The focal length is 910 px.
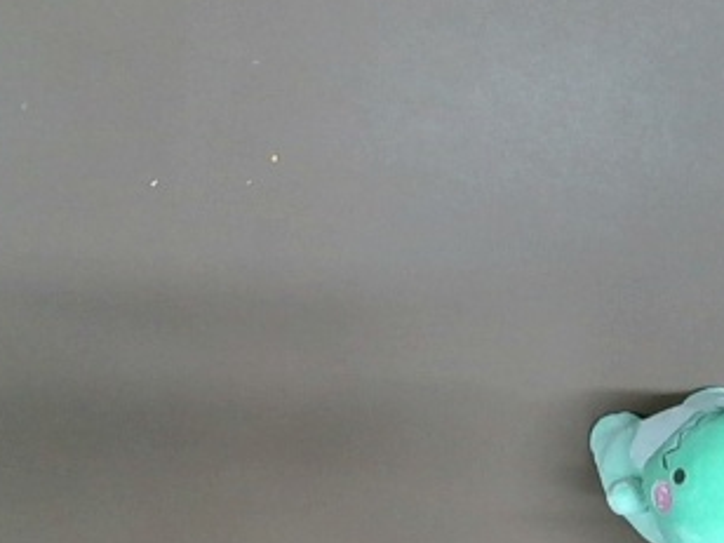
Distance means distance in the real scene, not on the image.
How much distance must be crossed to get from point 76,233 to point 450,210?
250 millimetres

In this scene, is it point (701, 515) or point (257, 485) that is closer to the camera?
point (701, 515)

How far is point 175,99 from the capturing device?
0.608 m

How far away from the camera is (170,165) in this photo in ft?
2.011

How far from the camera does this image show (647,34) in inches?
22.96

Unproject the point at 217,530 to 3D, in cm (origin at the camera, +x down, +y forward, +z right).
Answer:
(18.1, 63.8, -10.0)

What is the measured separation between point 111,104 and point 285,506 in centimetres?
29.5

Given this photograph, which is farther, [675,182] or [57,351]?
[57,351]

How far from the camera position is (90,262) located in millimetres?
623

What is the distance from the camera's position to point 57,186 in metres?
0.620

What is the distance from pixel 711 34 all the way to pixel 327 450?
37.7 centimetres

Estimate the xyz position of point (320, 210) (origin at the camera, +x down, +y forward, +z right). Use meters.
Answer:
(-0.040, 0.609, -0.026)

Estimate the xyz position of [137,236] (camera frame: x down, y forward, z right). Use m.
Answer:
(-0.023, 0.620, -0.149)

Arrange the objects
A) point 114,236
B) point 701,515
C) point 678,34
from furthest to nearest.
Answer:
1. point 114,236
2. point 678,34
3. point 701,515

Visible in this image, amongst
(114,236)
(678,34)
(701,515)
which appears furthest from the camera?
(114,236)

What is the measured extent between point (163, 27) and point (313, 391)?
260 millimetres

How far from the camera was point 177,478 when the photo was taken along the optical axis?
2.087ft

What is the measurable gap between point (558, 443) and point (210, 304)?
25.5 cm

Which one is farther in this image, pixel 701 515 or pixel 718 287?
pixel 718 287

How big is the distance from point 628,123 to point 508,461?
0.242 metres

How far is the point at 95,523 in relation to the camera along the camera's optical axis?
0.643 meters

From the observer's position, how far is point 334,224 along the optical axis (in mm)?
610

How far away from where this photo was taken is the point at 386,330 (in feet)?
2.018
